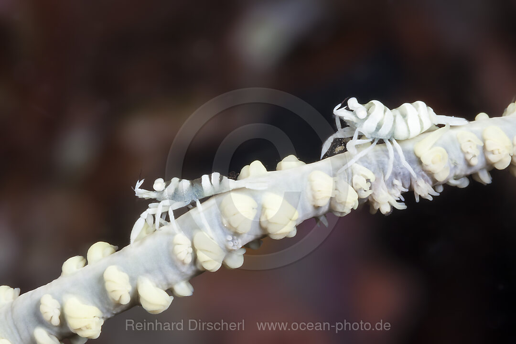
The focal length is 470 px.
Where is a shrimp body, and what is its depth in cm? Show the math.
Location: (182, 197)
Opposite edges: (133, 227), (264, 182)
Size in the image = √((264 - 133)² + (227 - 182)²) = 139 px
Physical size ≈ 1.5 cm
Distance = focal length · physical size / size in the image = 470 · 1.5 / 139 = 5.1 cm
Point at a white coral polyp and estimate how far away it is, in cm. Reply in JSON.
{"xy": [277, 216], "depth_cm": 4.7}
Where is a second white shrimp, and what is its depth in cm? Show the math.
Location: (384, 127)
Opposite edges: (327, 140), (467, 120)
Size in the image = √((467 - 327)² + (140 - 120)²) = 141 px
Physical size ≈ 1.5 cm
Distance = focal length · physical size / size in the image = 470 · 1.5 / 141 = 5.0 cm
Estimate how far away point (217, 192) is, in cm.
5.1
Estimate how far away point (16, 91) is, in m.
0.063
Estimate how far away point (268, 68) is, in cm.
6.4
